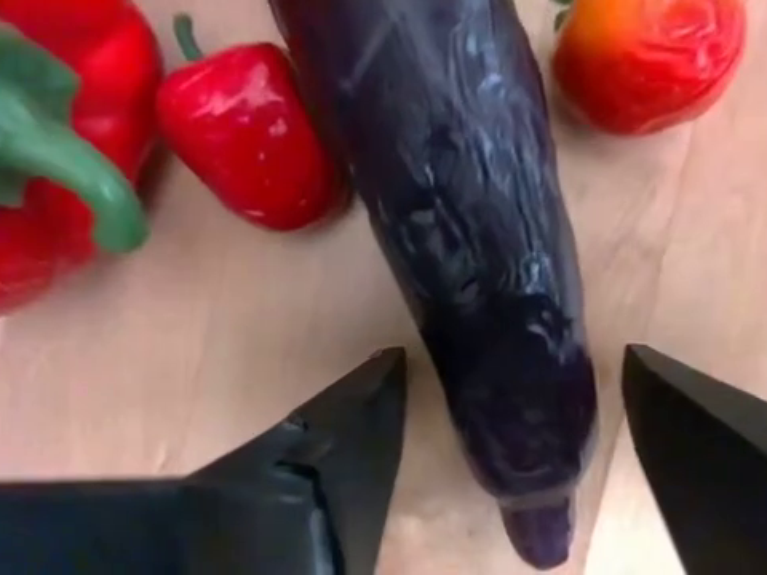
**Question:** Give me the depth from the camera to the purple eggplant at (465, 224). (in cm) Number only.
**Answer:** 8.1

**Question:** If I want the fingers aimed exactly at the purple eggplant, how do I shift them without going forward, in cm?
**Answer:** left by 0.9, up by 3.7

